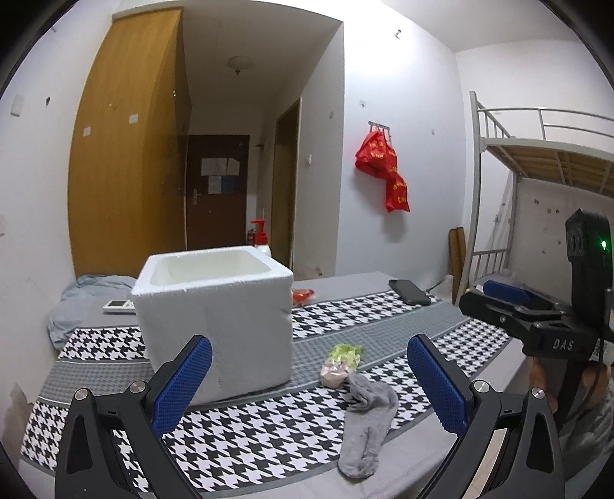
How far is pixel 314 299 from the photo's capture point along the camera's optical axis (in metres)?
0.59

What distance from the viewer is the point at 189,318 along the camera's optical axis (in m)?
0.21

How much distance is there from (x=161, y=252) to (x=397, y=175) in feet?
6.49

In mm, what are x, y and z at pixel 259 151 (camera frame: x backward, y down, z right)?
(-3506, -1900, -798)

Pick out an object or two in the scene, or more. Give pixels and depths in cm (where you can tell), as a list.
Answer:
- white foam box [215,319]: 22.8 cm
- blue-grey cloth [83,299]
- grey sock [367,422]
- white remote [119,305]: 42.3 cm

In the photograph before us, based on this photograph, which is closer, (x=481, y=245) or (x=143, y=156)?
(x=143, y=156)

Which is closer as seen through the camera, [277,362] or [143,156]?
[277,362]

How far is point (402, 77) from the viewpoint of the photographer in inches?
55.73

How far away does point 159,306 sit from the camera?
7.64 inches

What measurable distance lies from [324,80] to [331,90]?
0.671ft

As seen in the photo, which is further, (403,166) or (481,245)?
(481,245)

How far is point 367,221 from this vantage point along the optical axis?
1.65m

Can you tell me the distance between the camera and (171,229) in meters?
2.21

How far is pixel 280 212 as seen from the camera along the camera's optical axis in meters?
2.93

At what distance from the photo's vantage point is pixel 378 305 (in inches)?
22.27

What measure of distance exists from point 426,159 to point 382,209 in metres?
0.70

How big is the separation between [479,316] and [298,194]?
2174 millimetres

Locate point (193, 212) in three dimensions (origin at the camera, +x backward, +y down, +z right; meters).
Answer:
(-3.475, -0.898, -1.879)
